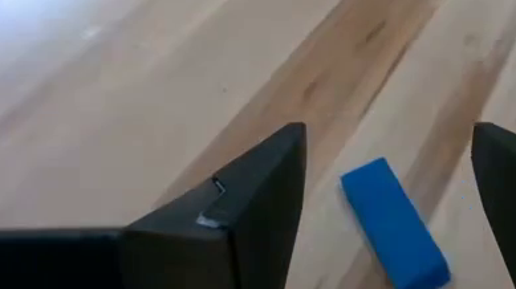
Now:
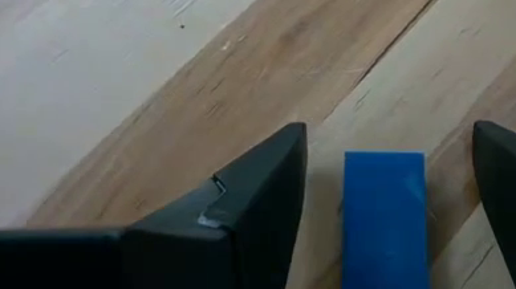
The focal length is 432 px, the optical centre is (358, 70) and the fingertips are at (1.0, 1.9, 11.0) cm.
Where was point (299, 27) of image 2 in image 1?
[313, 85]
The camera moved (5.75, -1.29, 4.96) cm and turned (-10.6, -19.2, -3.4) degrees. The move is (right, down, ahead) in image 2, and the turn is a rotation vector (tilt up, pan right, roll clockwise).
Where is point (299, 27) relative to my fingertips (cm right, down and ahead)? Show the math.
Match in image 1: (313, 85)
Lens distortion: small
Without the rotation = (313, 85) rotated by (10.6, 19.2, 3.4) degrees = (462, 5)
Disparity in x = 462 - 299 = 163 px
Pixels from centre = 462 - 358 = 104 px
Depth = (focal length · move right - pixels from centre · move ahead) / disparity = (432 · 5.75 - 104 · 4.96) / 163 = (2484 - 515.84) / 163 = 1968.16 / 163 = 12.1 cm
Right of the camera = (x - centre x) · depth / focal length = (299 - 358) · 12.1 / 432 = -1.7 cm
Down from the camera = (y - centre y) · depth / focal length = (27 - 70) · 12.1 / 432 = -1.2 cm
From the fingertips = (right, down, depth) - fingertips = (-1.7, -1.2, 12.1) - (1.0, 1.9, 11.0) = (-2.7, -3.1, 1.1) cm
Between the fingers? no
